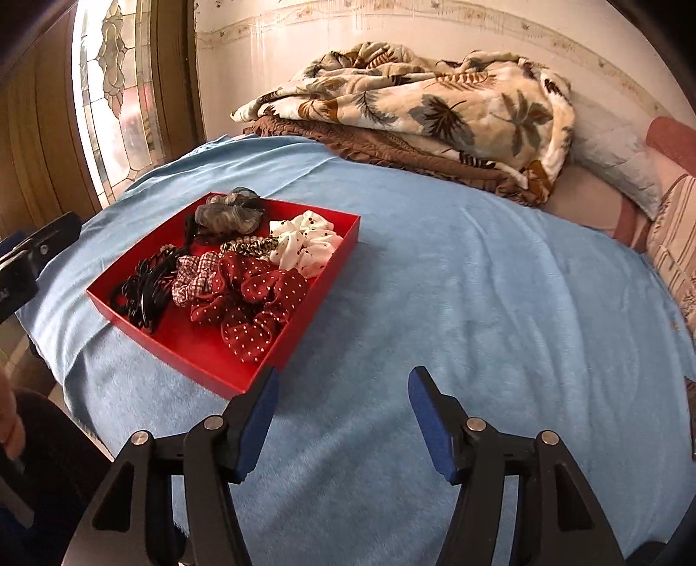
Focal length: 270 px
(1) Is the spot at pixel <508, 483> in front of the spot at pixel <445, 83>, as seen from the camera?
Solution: yep
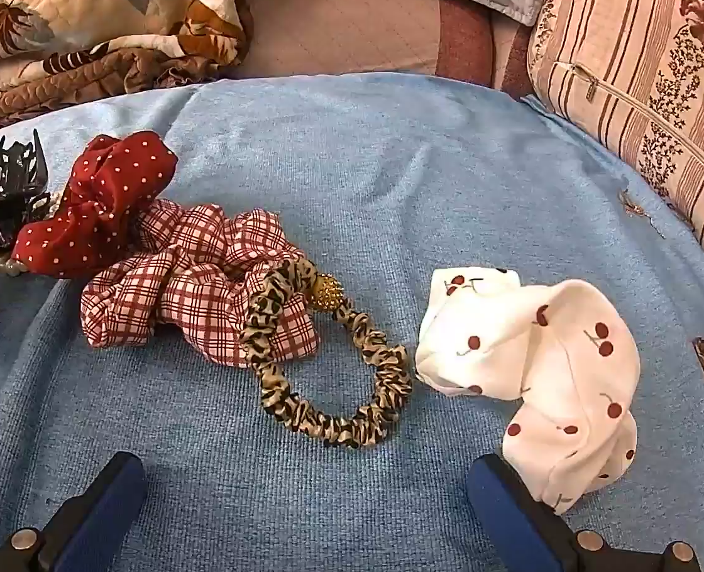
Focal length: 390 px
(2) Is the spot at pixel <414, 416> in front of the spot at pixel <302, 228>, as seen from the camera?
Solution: yep
